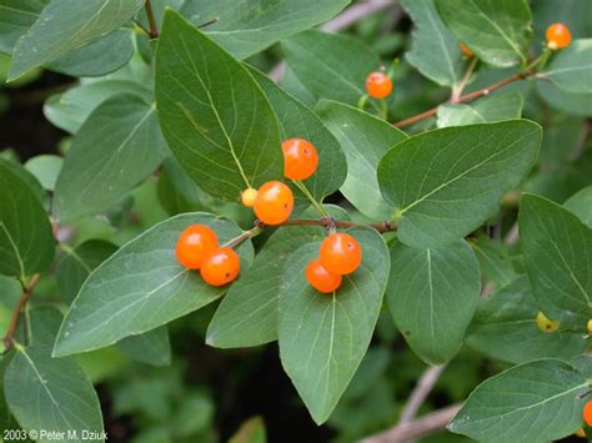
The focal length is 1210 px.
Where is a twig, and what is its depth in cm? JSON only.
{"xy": [463, 99], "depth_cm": 26.6}
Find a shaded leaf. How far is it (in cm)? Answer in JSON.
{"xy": [141, 287], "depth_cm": 19.8}
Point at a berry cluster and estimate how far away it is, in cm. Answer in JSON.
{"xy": [207, 255], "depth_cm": 19.7}
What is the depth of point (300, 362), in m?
0.19
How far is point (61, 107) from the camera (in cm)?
29.3
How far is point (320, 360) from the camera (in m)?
0.19
